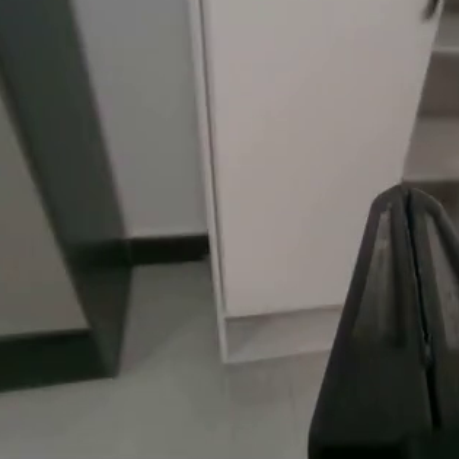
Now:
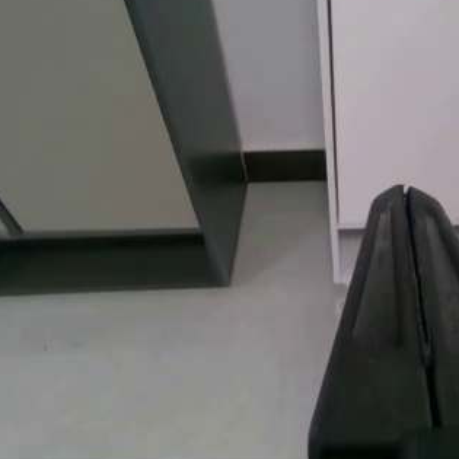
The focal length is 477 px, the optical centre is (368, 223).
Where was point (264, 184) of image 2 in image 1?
[149, 266]
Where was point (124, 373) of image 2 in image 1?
out of view
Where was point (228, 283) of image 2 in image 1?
[115, 373]
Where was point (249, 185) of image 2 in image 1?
[134, 268]
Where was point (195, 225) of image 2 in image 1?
[82, 321]
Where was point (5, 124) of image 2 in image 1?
out of view
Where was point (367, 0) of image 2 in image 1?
[243, 155]
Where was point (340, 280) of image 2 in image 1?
[229, 360]
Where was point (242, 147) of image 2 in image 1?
[127, 235]
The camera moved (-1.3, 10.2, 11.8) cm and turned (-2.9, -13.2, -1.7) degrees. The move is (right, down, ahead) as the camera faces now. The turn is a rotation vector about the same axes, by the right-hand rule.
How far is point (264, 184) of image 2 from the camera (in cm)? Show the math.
In image 1: (149, 266)
Lens distortion: small
Without the rotation = (149, 266) rotated by (2.9, 13.2, 1.7) degrees = (271, 235)
Disparity in y = 235 - 184 = 51 px
Pixels from centre = 235 - 223 = 12 px
Depth = (focal length * move down - pixels from centre * move ahead) / disparity = (477 * 10.2 - 12 * 11.8) / 51 = (4865.4 - 141.6) / 51 = 4723.8 / 51 = 92.6 cm
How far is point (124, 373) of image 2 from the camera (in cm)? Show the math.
In image 1: out of view, so can't triangulate
Estimated depth ≈ 64.6 cm
